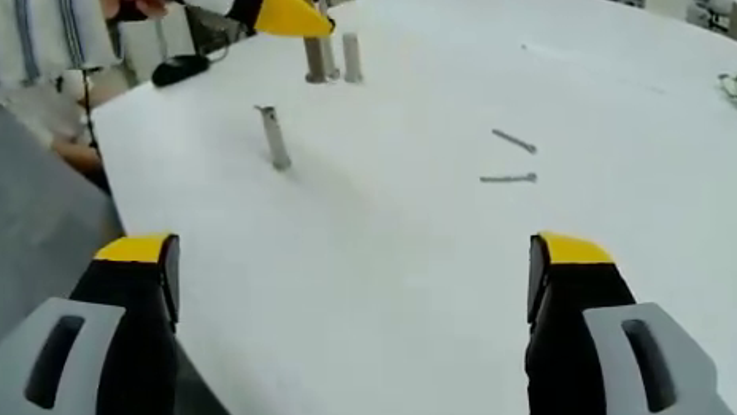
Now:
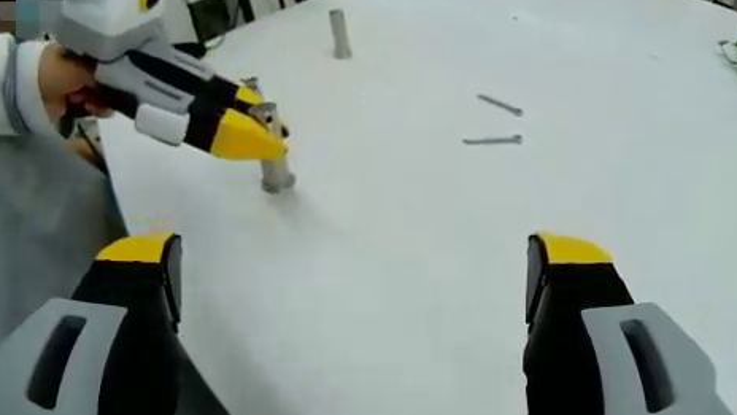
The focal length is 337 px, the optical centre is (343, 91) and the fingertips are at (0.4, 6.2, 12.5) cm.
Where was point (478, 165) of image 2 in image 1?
[492, 201]
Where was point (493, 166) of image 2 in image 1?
[507, 202]
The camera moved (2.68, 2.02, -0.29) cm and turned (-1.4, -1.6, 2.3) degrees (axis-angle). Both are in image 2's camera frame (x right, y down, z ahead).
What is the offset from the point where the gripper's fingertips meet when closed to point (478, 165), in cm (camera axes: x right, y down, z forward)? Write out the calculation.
Match in image 1: (492, 201)
Lens distortion: too large to triangulate
Estimated depth ≈ 24.6 cm
Right of the camera ≈ 10.6 cm
Down from the camera ≈ 5.9 cm
From the fingertips = (right, down, depth) - fingertips = (10.6, 5.9, 24.6) - (0.4, 6.2, 12.5) = (10.2, -0.3, 12.1) cm
Between the fingers? no
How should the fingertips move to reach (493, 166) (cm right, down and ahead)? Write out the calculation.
Match in image 1: (507, 202)
Lens distortion: too large to triangulate
Estimated depth ≈ 24.2 cm
Right of the camera ≈ 11.8 cm
Down from the camera ≈ 5.9 cm
From the fingertips = (right, down, depth) - fingertips = (11.8, 5.9, 24.2) - (0.4, 6.2, 12.5) = (11.4, -0.3, 11.7) cm
Between the fingers? no
